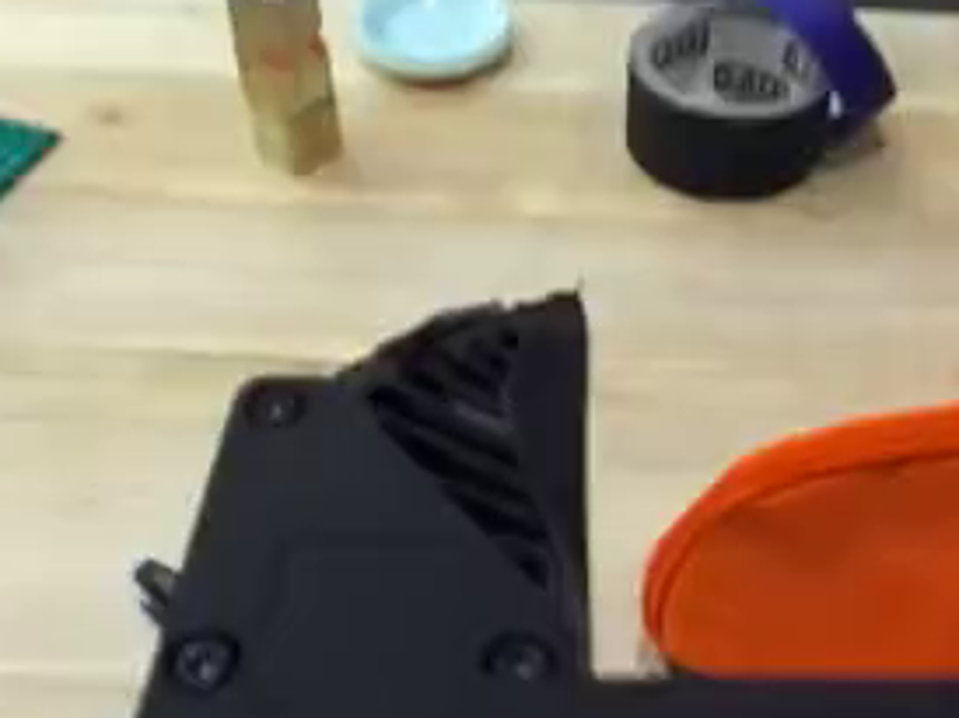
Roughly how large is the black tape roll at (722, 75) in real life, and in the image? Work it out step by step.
True size ~ 8.7 cm
Edge pixels: (628, 101), (827, 101)
Apparent size = 827 - 628 = 199 px
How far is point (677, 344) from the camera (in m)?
0.51
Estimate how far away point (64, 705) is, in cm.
39.3
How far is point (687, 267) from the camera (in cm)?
54.0
